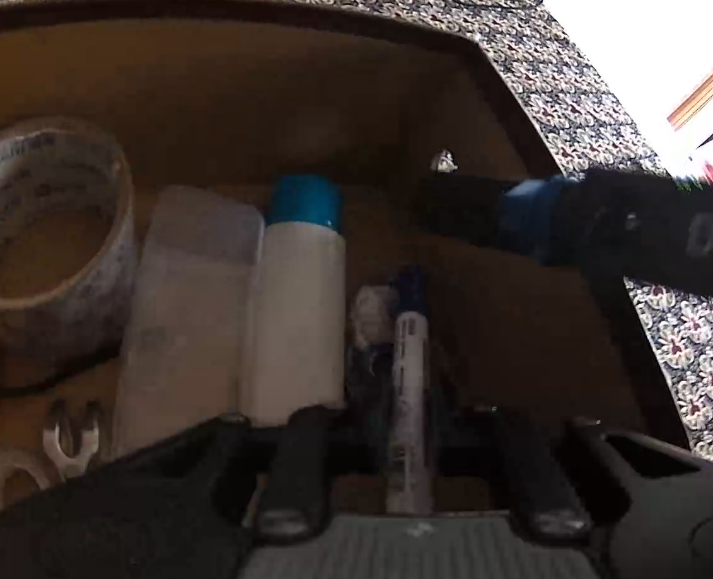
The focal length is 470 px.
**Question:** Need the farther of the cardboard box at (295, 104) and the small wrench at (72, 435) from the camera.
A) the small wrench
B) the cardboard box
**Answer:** B) the cardboard box

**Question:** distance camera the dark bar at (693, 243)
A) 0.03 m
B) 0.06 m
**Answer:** B) 0.06 m

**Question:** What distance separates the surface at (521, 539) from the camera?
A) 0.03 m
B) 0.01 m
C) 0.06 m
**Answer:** C) 0.06 m

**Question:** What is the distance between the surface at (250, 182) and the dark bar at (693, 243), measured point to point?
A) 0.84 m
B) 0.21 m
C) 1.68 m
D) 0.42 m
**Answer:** B) 0.21 m

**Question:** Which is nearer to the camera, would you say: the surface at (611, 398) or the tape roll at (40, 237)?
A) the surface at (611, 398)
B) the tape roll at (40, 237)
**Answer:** A) the surface at (611, 398)

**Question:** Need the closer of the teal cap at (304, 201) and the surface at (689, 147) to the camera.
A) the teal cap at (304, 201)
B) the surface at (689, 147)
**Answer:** A) the teal cap at (304, 201)

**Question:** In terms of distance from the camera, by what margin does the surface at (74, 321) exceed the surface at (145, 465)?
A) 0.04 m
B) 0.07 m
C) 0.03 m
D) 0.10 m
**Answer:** B) 0.07 m

